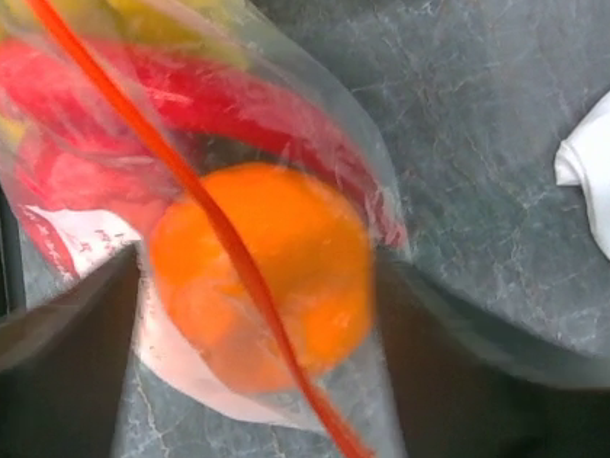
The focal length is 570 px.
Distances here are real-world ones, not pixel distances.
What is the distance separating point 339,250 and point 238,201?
1.47 inches

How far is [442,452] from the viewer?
0.100m

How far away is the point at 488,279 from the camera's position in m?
0.376

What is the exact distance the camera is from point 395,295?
0.131 meters

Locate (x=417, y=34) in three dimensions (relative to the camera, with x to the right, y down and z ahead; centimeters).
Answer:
(7.4, -12.8, 37.0)

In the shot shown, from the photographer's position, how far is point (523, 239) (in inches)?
14.86

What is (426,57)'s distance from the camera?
370 mm

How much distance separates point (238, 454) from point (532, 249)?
228 mm

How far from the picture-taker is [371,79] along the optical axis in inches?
14.47

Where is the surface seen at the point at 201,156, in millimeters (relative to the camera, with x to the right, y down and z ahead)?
(-35, -24, 186)

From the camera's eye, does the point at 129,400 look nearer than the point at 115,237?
No

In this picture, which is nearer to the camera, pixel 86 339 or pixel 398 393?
pixel 86 339

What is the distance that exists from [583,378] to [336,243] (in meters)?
0.121

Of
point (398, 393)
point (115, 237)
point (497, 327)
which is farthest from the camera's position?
point (115, 237)

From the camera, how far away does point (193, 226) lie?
17.0 cm

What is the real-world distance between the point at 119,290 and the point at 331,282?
84 mm

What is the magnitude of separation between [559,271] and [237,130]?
0.274 m

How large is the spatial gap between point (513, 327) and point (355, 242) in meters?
0.098

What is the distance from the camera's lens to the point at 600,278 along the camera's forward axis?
1.253ft

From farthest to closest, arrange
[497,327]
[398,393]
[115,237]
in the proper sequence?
[115,237] → [398,393] → [497,327]

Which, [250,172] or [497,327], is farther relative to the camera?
[250,172]

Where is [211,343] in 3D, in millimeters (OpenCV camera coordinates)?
(-30, 36, 180)

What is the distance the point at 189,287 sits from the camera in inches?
6.79
